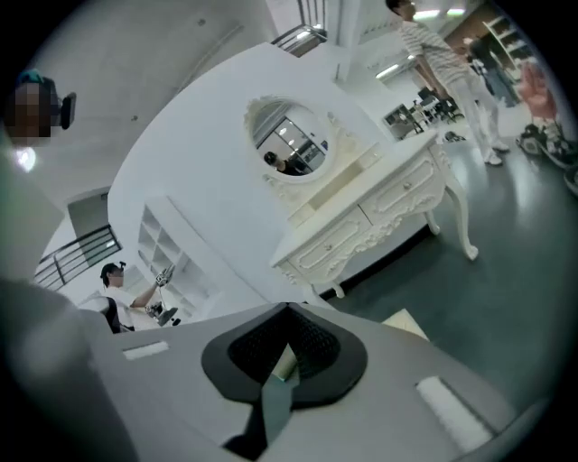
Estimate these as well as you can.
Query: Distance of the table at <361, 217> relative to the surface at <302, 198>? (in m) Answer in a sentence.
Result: The real-world distance between the surface at <302, 198> and the table at <361, 217> is approximately 0.47 m.
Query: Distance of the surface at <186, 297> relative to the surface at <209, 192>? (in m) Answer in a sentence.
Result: The real-world distance between the surface at <209, 192> and the surface at <186, 297> is approximately 1.27 m.
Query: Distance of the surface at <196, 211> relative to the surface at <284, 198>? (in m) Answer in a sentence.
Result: The real-world distance between the surface at <284, 198> and the surface at <196, 211> is approximately 0.84 m.
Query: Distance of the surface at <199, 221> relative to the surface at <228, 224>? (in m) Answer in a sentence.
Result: The real-world distance between the surface at <228, 224> and the surface at <199, 221> is approximately 0.34 m.
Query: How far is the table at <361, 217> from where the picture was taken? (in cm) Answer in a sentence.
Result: Looking through the camera, the table at <361, 217> is about 52 cm away.
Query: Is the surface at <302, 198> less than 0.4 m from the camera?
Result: No
